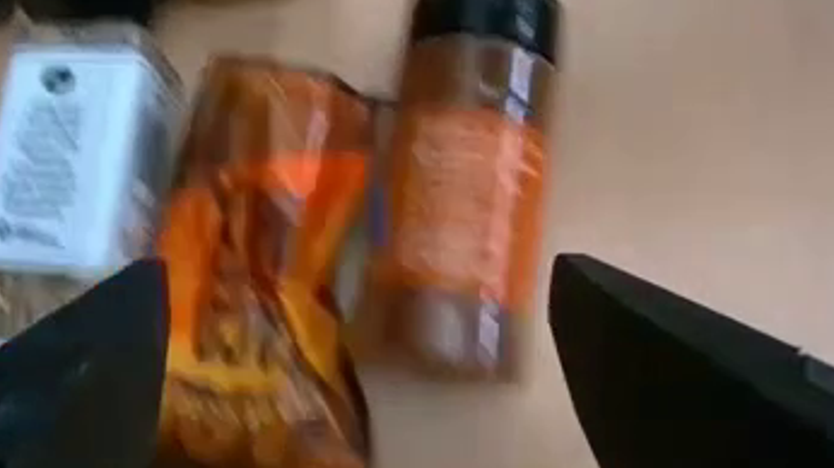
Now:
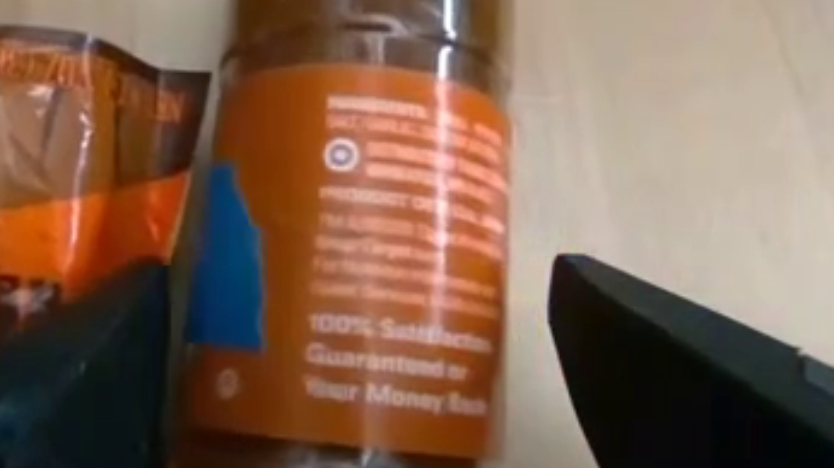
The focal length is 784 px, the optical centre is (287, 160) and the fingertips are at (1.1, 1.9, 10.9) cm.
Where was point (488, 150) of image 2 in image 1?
[532, 158]
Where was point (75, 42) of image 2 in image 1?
[322, 77]
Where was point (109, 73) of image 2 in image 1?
[336, 94]
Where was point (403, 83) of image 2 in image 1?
[489, 119]
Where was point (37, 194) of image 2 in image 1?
[296, 153]
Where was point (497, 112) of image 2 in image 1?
[542, 137]
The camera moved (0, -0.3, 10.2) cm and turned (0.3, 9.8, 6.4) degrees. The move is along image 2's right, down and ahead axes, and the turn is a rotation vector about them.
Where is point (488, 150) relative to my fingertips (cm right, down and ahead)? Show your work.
In image 1: (532, 158)
Lens distortion: small
With the camera's turn undone = (532, 158) rotated by (-0.3, -9.8, -6.4) degrees = (390, 143)
Disparity in x = 390 - 488 = -98 px
Pixels from centre = 390 - 287 = 103 px
Depth = (focal length * move right - pixels from centre * move ahead) / disparity = (784 * 0 - 103 * 10.2) / (-98) = (0 - 1050.6) / (-98) = -1050.6 / (-98) = 10.7 cm
Right of the camera = (x - centre x) * depth / focal length = (488 - 287) * 10.7 / 784 = 2.7 cm
Down from the camera = (y - centre y) * depth / focal length = (150 - 160) * 10.7 / 784 = -0.1 cm
From the fingertips = (right, down, depth) - fingertips = (2.7, -0.1, 10.7) - (1.1, 1.9, 10.9) = (1.6, -2.0, -0.2) cm
Would the fingertips close on that exact spot? no
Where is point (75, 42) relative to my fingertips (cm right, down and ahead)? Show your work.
In image 1: (322, 77)
Lens distortion: small
With the camera's turn undone = (322, 77) rotated by (-0.3, -9.8, -6.4) degrees = (178, 85)
Disparity in x = 178 - 75 = 103 px
Pixels from centre = 178 - 287 = -109 px
Depth = (focal length * move right - pixels from centre * move ahead) / disparity = (784 * 0 - (-109) * 10.2) / 103 = (0 - (-1111.8)) / 103 = 1111.8 / 103 = 10.8 cm
Right of the camera = (x - centre x) * depth / focal length = (75 - 287) * 10.8 / 784 = -2.9 cm
Down from the camera = (y - centre y) * depth / focal length = (42 - 160) * 10.8 / 784 = -1.6 cm
From the fingertips = (right, down, depth) - fingertips = (-2.9, -1.6, 10.8) - (1.1, 1.9, 10.9) = (-4.0, -3.5, -0.1) cm
Would the fingertips close on that exact spot? no
